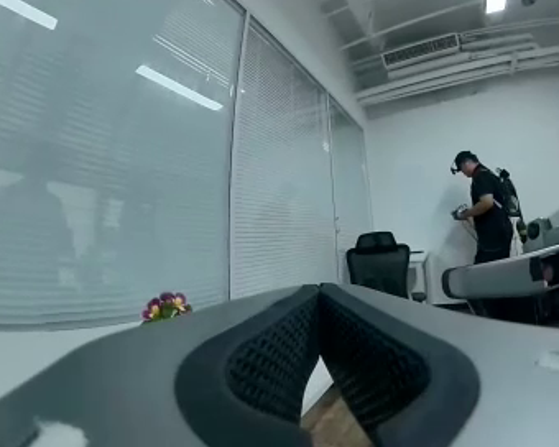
Report the depth value at the spot at (545, 86). Give it in cm. Leave out the unit.
159
Compute the depth of the spot at (117, 46) in camera coordinates. Give it in cm. Leave out the unit.
64
Distance of the spot at (421, 12) from the lens (cm)? Leave out the unit.
174
Guess how far the spot at (518, 50) is from the lens. Give it in cm. Leave out the unit.
144
I'd like the distance from the camera to the spot at (336, 115). Give it in cm. Leave out the unit.
210
Checking: how far is the spot at (518, 50) from the spot at (336, 115) (cm)? Leave out the unit.
223
Which object, the spot at (110, 73) or the spot at (352, 104), has more distance to the camera?
spot at (352, 104)
Find the distance between the spot at (421, 12) and the spot at (545, 86). Give it in cm. Leave out the unit.
180
